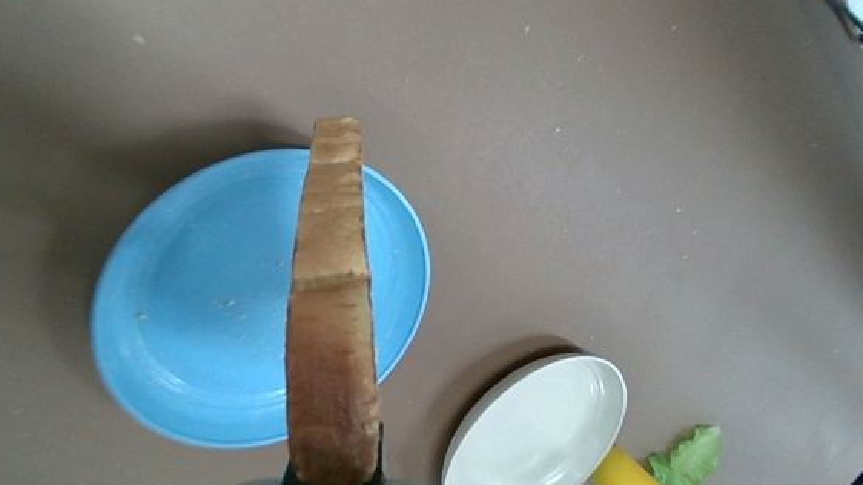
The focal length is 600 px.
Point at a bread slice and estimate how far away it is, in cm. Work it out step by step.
Location: (332, 386)
Edge pixels: (289, 312), (370, 309)
Size in the image = √((370 - 289)² + (312 - 309)²) = 81 px
True size ≈ 1.6 cm
Distance = focal length · true size / size in the image = 600 · 1.6 / 81 = 11.9 cm
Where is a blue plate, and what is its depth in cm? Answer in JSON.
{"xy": [192, 293], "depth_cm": 34.3}
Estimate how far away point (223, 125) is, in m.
0.316
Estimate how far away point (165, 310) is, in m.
0.339
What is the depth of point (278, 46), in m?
0.311
